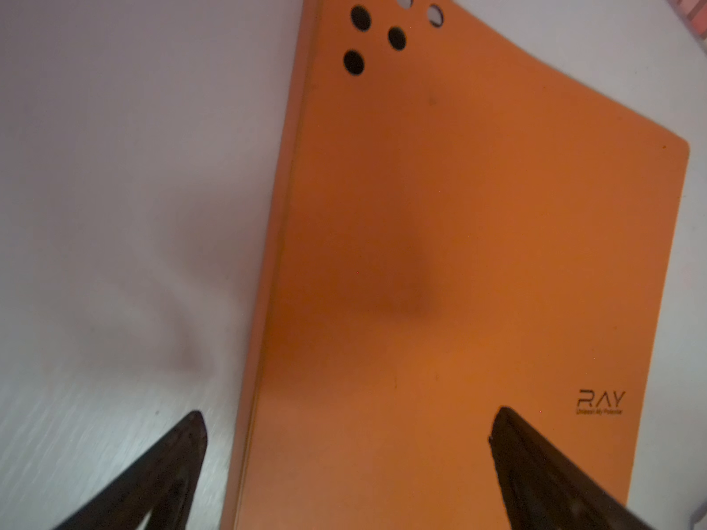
From where this photo was taken, how far away is point 197,279? Use a full sentence.
The distance from the camera to point 197,279 comes out to 107 millimetres.

What's the distance to point 209,44 from the camera position? Tell me briefly.
Point 209,44 sits 102 millimetres from the camera.

Any idea how far point 686,383 is from point 137,254? Tell me briefly.
From point 686,383 to point 137,254 it is 325 millimetres.

Checking: how far is point 686,383 from my camera right now? Tell me briefly.
Judging by eye, point 686,383 is 204 millimetres from the camera.

Guess how far point 408,245 is from the lens. Use a full sentence.
From the viewpoint of this photo, point 408,245 is 126 millimetres away.

Figure out whether point 693,112 or point 137,254 is nearer the camera. Use a full sentence.
Looking at point 137,254 and point 693,112, the camera sits closer to point 137,254.

How far does the camera sit from point 104,147? Tell me briefly.
Measured from the camera, point 104,147 is 95 millimetres away.

From point 693,112, how far is point 209,44? Tell me briefly.
The 3D distance between point 693,112 and point 209,44 comes to 282 millimetres.

